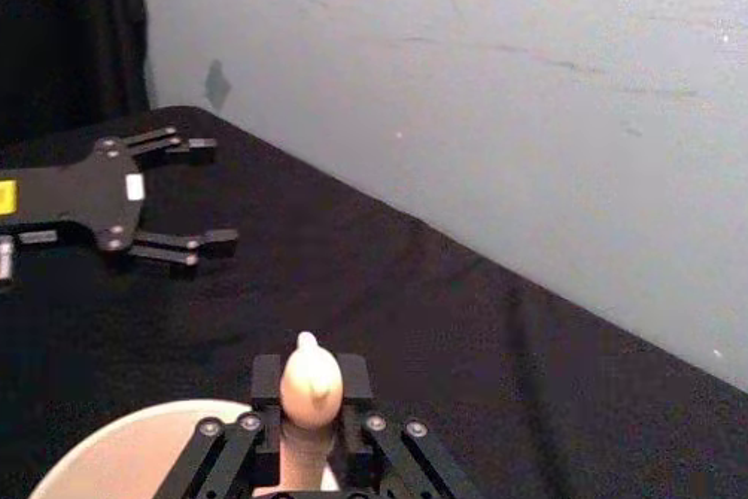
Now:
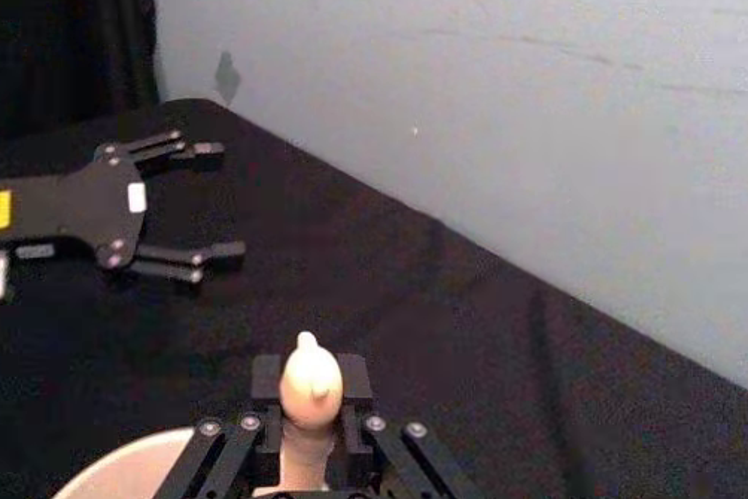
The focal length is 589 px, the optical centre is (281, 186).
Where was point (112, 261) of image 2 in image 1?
[112, 245]
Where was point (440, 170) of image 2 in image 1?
[422, 172]
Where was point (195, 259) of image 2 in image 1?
[191, 244]
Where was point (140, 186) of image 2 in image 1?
[138, 177]
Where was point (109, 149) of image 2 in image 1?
[108, 143]
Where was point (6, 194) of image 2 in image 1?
[11, 183]
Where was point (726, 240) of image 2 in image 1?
[686, 233]
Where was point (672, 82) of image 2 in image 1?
[636, 86]
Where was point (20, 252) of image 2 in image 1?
[23, 237]
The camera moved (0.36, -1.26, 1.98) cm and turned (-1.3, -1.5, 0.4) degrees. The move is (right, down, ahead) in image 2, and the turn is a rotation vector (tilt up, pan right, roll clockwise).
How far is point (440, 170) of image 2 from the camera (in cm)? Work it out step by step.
Match in image 1: (422, 172)
Lens distortion: small
Corrected for the turn = (422, 172) rotated by (1.3, 1.5, -0.4) degrees = (438, 157)
Disparity in y = 157 - 170 = -13 px
Pixels from centre = 157 - 186 = -29 px
Depth = (focal length * move down - pixels from centre * move ahead) / disparity = (589 * (-1.26) - (-29) * 1.98) / (-13) = (-742.14 - (-57.42)) / (-13) = -684.72 / (-13) = 52.7 cm
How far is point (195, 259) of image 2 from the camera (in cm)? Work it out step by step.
Match in image 1: (191, 244)
Lens distortion: small
Corrected for the turn = (191, 244) rotated by (1.3, 1.5, -0.4) degrees = (207, 231)
Disparity in y = 231 - 259 = -28 px
Pixels from centre = 231 - 186 = 45 px
Depth = (focal length * move down - pixels from centre * move ahead) / disparity = (589 * (-1.26) - 45 * 1.98) / (-28) = (-742.14 - 89.1) / (-28) = -831.24 / (-28) = 29.7 cm
